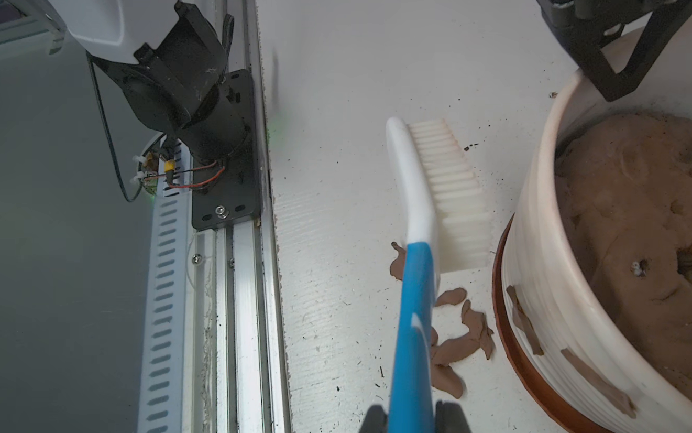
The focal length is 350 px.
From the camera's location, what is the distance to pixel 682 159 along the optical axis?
181 millimetres

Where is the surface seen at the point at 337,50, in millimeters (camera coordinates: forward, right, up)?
(440, -8, 195)

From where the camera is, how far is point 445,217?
122 mm

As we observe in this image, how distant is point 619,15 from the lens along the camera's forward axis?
12.0 cm

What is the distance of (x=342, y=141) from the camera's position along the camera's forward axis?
384 mm

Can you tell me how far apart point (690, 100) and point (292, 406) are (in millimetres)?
341

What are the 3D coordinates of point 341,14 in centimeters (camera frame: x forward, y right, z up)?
(46.2, -0.3, 24.9)

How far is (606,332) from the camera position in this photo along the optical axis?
117mm

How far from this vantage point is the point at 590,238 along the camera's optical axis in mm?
174

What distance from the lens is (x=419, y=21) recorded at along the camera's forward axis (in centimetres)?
43.0

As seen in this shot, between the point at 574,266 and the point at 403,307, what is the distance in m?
0.078

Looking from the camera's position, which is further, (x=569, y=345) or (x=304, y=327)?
(x=304, y=327)

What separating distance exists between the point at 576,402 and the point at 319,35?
17.45 inches

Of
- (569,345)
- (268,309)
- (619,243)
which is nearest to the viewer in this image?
(569,345)

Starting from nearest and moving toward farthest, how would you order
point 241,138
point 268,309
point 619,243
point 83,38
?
point 619,243 < point 83,38 < point 268,309 < point 241,138

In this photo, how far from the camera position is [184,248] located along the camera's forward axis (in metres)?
0.372

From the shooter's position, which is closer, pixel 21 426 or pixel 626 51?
pixel 626 51

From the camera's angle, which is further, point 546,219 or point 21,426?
point 21,426

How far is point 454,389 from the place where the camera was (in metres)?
0.271

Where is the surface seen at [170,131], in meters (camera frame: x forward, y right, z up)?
(0.330, -0.154, 0.071)

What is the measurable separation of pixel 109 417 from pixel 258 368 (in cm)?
13.1

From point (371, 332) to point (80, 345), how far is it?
10.69 inches

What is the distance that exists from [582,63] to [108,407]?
0.417 metres
